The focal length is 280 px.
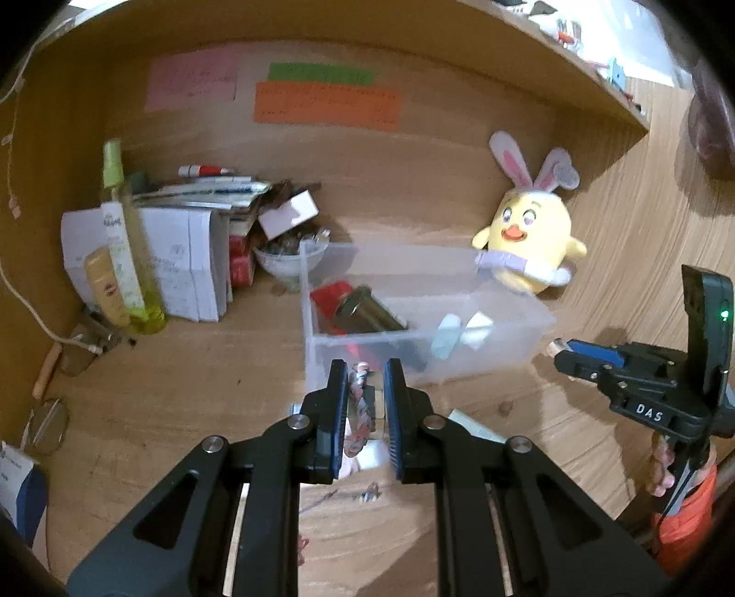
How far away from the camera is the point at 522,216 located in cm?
38.5

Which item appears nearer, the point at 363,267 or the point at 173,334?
the point at 173,334

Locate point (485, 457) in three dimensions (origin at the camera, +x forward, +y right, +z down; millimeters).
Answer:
(63, 32, 44)

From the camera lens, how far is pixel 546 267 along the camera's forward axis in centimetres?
35.6

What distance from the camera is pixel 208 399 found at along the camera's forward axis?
0.703ft

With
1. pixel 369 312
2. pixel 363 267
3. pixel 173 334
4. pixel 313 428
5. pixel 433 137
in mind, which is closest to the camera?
pixel 313 428

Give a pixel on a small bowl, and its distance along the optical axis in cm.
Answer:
(287,262), 34.0 cm

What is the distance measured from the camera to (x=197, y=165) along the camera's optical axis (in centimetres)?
32.2

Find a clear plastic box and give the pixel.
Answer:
(506, 340)

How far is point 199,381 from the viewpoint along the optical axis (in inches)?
8.95

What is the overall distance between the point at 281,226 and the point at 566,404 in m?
0.41

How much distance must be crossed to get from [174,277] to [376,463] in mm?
273

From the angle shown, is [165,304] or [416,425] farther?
[165,304]

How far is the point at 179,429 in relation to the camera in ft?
0.60

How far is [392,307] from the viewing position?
1.204ft

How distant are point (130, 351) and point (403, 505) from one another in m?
0.31

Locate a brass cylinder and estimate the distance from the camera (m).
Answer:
(368, 315), 0.218 m

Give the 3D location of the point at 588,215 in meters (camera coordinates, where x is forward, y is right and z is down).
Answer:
(0.361, 0.380, -0.141)

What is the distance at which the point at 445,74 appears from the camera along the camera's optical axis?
32.2cm

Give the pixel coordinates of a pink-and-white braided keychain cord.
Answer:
(359, 404)

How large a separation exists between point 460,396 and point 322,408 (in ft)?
0.70
